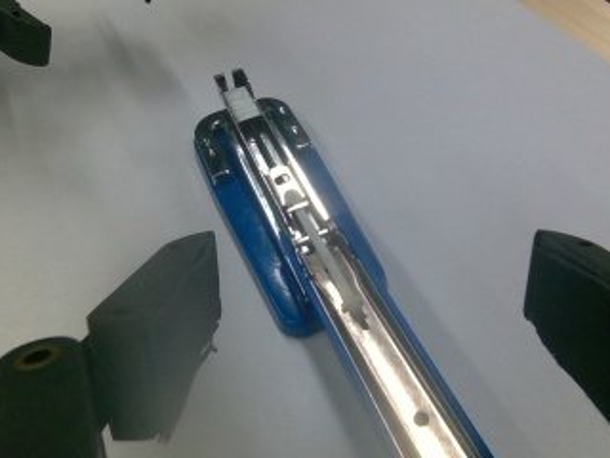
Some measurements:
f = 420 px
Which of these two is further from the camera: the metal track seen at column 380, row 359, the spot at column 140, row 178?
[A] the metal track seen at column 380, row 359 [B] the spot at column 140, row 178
B
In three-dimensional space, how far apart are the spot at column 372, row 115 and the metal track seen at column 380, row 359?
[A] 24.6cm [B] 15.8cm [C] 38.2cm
B
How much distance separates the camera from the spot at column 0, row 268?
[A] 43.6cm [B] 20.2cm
B
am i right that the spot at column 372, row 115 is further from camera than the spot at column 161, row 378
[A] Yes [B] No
A
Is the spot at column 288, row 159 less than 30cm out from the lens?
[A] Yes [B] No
A
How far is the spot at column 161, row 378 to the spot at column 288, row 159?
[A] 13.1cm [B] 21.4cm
A
